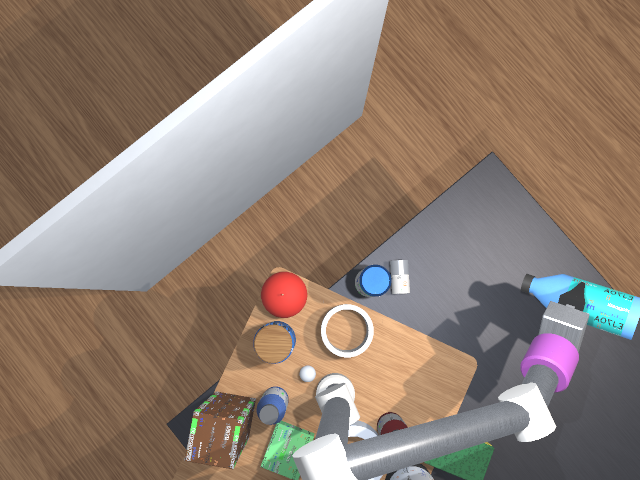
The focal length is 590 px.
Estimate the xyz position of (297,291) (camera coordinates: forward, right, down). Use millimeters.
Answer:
(1036, -39, 90)

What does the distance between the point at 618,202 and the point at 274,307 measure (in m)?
1.213

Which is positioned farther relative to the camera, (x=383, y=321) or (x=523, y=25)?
(x=523, y=25)

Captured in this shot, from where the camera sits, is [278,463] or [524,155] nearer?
[278,463]

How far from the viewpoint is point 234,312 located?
1.711 meters

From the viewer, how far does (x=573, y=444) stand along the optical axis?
1079 mm

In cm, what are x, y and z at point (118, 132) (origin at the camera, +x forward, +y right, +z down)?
(176.3, -59.9, -32.0)

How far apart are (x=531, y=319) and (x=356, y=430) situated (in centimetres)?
38.3

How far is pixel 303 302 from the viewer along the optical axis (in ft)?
3.439

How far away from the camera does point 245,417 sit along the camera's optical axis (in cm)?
93.8

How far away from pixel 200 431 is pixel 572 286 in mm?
608

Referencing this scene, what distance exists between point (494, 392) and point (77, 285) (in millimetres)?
844

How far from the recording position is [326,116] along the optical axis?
58.21 inches

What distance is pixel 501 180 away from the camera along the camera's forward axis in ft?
3.698

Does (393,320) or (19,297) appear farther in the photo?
(19,297)

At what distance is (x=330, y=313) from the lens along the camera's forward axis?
1.054 m

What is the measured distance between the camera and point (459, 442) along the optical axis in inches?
27.09

